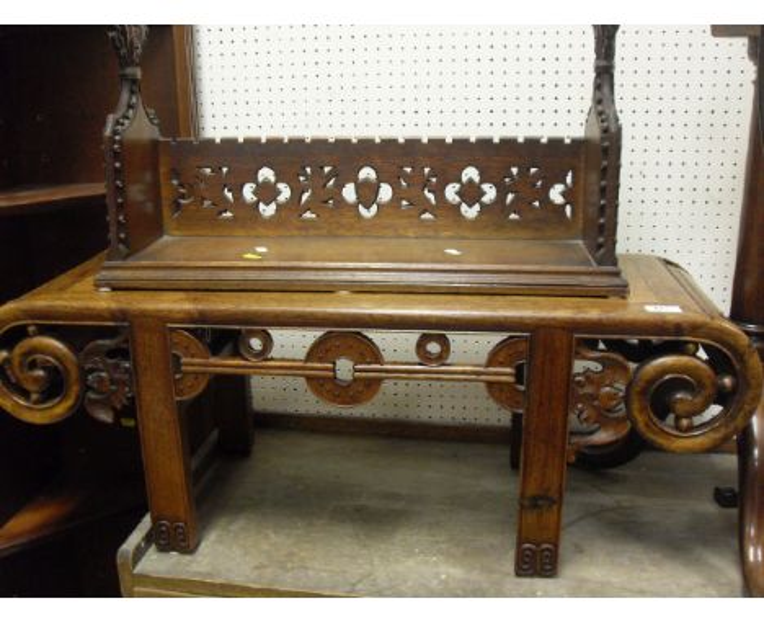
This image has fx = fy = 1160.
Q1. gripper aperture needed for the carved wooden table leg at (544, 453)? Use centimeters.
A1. 5.8 cm

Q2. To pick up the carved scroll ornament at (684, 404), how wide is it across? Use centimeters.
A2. 17.4 cm

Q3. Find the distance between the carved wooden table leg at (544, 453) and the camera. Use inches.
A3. 67.1 in

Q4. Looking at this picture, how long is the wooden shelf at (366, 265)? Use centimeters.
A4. 77.6 cm

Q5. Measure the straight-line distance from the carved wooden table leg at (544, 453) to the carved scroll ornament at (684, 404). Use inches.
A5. 8.4 in

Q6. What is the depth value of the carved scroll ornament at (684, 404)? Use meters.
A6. 1.656 m

